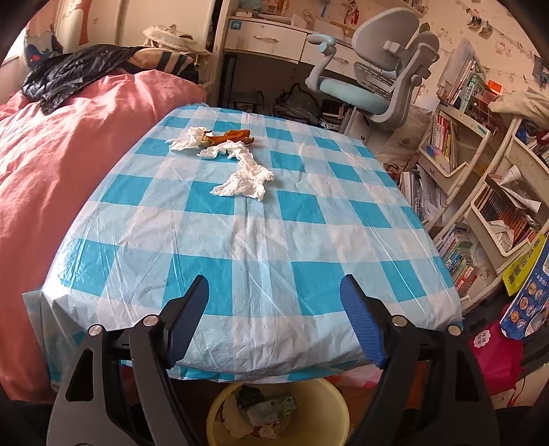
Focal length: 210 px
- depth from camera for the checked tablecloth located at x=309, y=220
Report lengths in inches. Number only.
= 9.6
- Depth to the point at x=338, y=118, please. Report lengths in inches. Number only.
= 55.4
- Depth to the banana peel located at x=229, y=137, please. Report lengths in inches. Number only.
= 12.5
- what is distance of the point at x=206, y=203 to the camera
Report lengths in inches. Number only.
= 8.9
